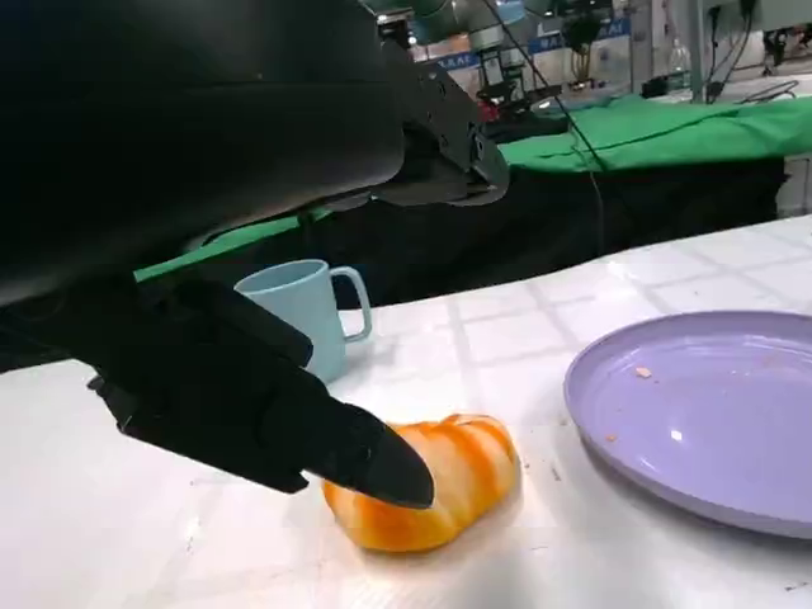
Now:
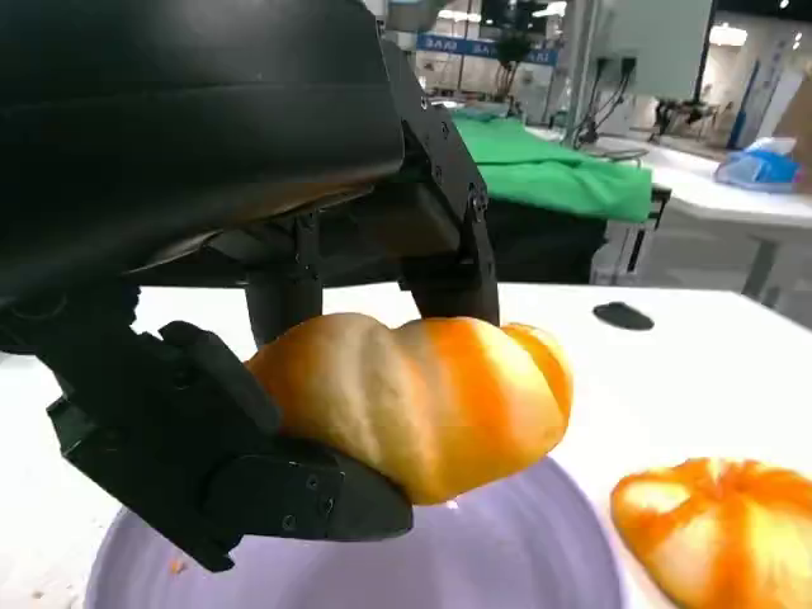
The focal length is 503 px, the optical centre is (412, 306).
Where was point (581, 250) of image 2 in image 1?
[762, 192]
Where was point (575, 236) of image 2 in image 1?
[751, 180]
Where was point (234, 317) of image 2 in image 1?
[503, 306]
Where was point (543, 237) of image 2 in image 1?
[720, 190]
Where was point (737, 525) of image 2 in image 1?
out of view
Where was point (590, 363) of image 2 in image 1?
out of view
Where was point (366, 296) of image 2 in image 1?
[594, 270]
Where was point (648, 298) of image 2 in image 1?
out of view
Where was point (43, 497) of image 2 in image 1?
hidden
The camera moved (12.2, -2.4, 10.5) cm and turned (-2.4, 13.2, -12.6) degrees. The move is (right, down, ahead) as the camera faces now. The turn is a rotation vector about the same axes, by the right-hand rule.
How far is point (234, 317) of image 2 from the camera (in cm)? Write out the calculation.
In image 1: (503, 306)
Lens distortion: small
Corrected for the turn = (503, 306) rotated by (2.4, -13.2, 12.6) degrees = (387, 292)
Disparity in x = 387 - 234 = 153 px
Pixels from centre = 387 - 412 = -25 px
Depth = (focal length × move right - pixels from centre × move ahead) / disparity = (503 × 12.2 - (-25) × 10.5) / 153 = (6136.6 - (-262.5)) / 153 = 6399.1 / 153 = 41.8 cm
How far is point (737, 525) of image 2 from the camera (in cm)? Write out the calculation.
In image 1: out of view, so can't triangulate
Depth ≈ 20.3 cm
